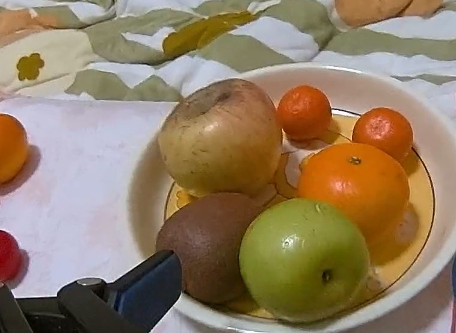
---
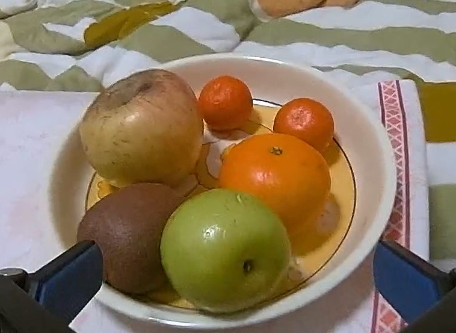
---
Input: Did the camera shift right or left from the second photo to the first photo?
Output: left
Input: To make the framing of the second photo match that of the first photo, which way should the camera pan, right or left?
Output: left
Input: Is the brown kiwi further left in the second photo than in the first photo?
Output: yes
